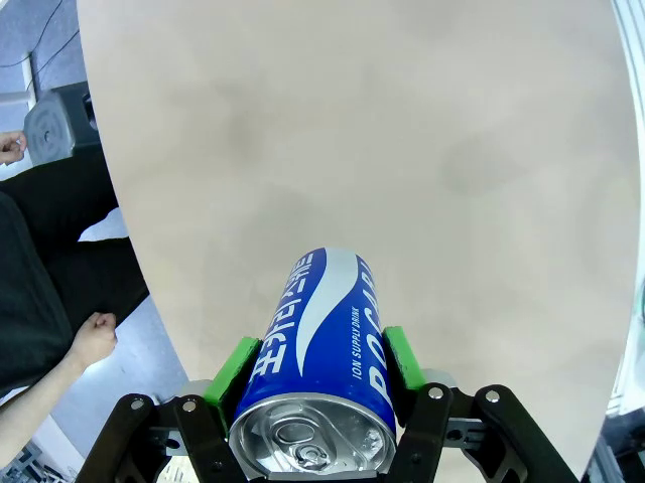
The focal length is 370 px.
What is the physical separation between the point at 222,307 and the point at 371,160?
24.2cm

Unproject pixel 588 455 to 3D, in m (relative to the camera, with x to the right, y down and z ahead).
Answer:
(0.439, 0.341, 0.413)

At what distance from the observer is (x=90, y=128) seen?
95.5cm

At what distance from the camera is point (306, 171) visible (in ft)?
1.142

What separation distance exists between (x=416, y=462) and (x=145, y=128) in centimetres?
40.6

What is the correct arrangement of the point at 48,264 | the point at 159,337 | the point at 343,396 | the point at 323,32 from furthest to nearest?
the point at 159,337 > the point at 48,264 > the point at 323,32 > the point at 343,396

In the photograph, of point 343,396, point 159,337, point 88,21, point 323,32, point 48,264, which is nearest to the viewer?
point 343,396

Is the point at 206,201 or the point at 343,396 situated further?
the point at 206,201

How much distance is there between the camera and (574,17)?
9.50 inches

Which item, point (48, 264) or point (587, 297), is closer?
point (587, 297)

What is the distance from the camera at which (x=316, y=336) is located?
0.120 meters

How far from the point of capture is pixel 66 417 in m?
2.252

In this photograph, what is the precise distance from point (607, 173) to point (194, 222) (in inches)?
17.66

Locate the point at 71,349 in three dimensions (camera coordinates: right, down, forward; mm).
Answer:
(-447, 182, 530)

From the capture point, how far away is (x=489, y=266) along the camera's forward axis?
346mm

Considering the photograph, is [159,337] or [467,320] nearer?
[467,320]

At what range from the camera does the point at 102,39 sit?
0.332 meters

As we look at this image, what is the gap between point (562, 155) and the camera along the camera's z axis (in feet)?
0.962

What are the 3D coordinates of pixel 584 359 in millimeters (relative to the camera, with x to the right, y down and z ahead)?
(330, 140, 360)

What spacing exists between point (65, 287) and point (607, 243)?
0.822 meters

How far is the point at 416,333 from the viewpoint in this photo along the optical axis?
387 mm

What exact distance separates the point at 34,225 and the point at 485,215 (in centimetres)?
74.3

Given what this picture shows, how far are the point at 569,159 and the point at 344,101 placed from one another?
229 millimetres
